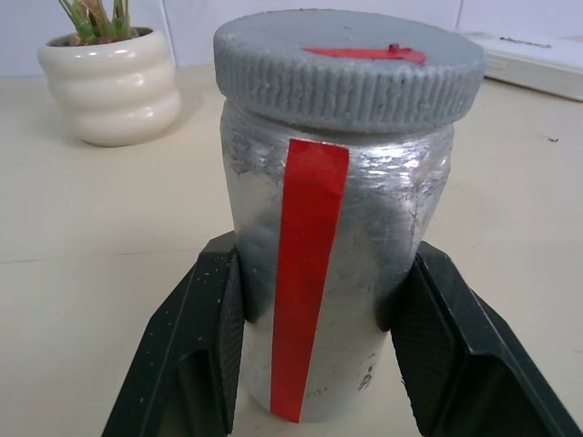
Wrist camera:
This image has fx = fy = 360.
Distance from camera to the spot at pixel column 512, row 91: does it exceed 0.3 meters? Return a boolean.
True
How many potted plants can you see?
There is one potted plant.
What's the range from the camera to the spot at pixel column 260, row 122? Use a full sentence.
The distance from the camera to the spot at pixel column 260, row 122 comes out to 0.060 meters.
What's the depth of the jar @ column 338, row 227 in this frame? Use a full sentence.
Seen from the camera, the jar @ column 338, row 227 lies at a depth of 0.061 meters.
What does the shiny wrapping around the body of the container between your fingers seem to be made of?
It seems to be made of metal foil or silver tape.
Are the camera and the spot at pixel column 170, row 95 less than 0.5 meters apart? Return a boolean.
True
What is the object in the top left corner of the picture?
A plant in a white pot
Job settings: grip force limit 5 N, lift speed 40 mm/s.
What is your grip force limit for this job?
Your grip force limit is 5 N.
